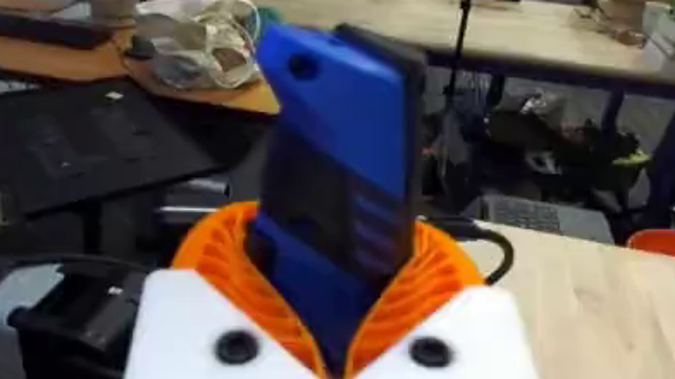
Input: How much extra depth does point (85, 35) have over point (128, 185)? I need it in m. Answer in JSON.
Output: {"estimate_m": 0.76}
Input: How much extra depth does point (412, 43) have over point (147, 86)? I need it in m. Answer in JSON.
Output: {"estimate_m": 0.62}
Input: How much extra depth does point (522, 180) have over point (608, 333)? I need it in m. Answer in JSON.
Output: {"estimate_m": 1.78}
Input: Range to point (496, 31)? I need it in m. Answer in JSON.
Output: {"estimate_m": 2.18}
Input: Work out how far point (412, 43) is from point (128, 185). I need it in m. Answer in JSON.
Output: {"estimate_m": 1.36}
